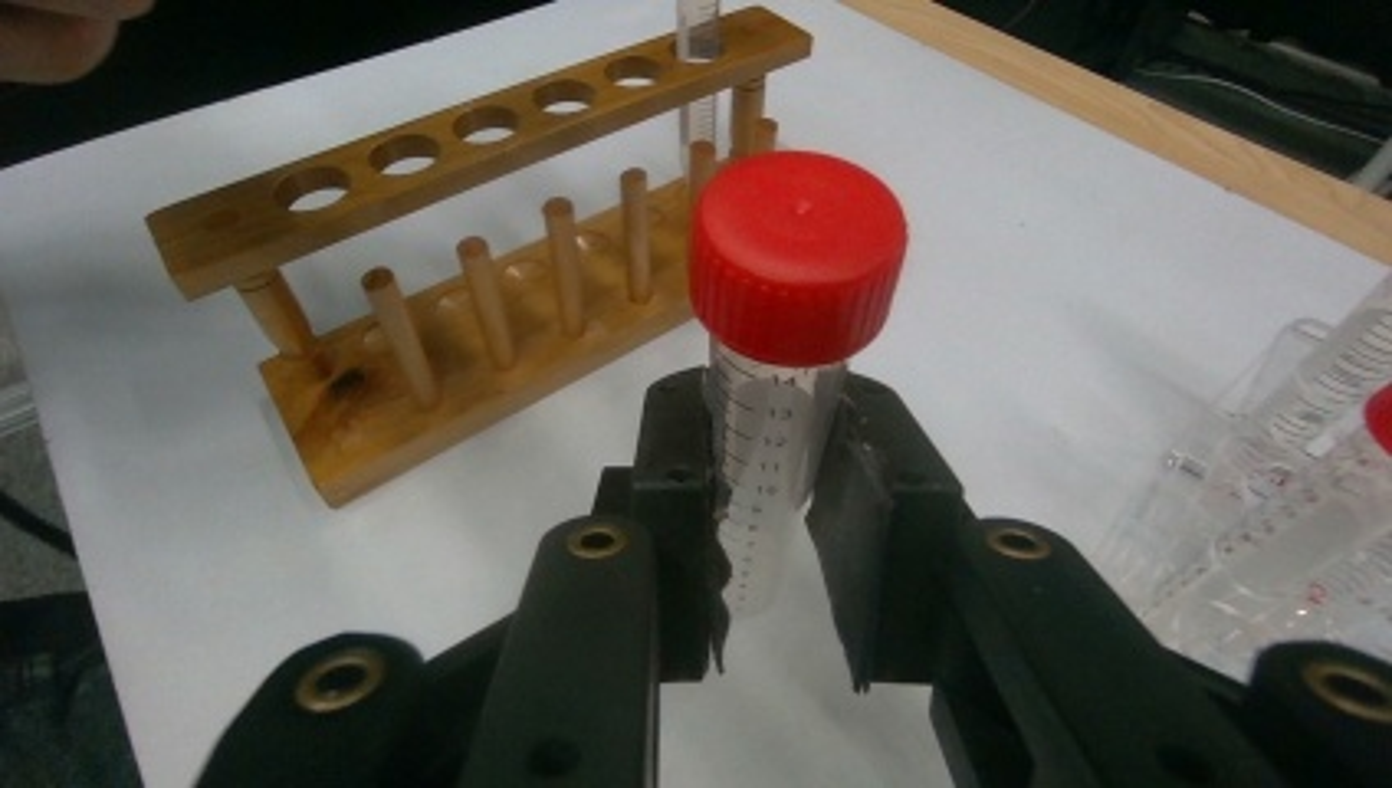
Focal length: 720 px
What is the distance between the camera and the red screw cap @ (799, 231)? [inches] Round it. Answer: About 2 inches
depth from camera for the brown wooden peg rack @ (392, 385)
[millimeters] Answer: About 260 millimeters
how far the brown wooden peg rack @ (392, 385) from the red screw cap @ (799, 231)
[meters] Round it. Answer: About 0.24 meters
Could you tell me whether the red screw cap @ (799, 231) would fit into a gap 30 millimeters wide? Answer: Yes
